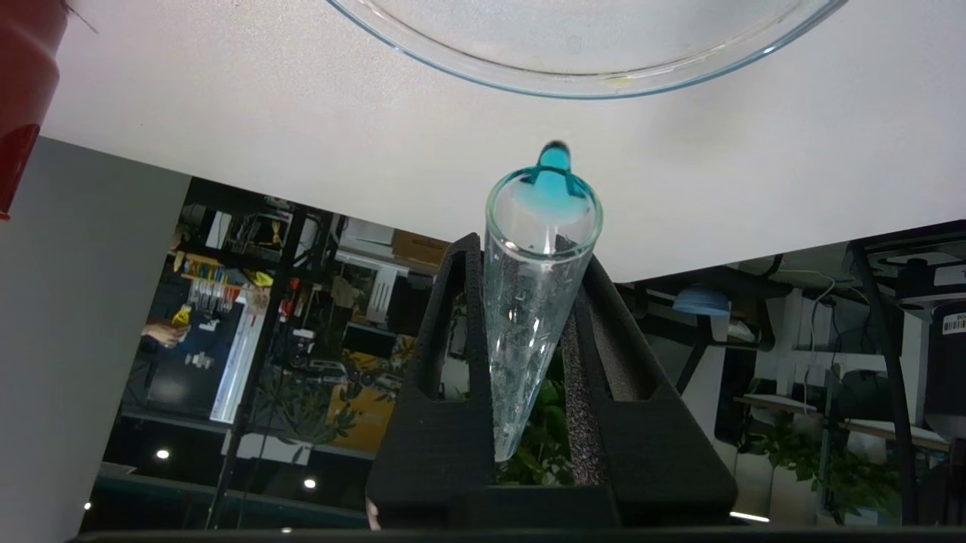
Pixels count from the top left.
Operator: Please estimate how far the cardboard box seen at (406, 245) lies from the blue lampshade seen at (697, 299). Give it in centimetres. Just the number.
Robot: 137.4
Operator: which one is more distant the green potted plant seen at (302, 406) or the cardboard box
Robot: green potted plant
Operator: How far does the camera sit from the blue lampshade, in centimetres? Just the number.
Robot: 196.2
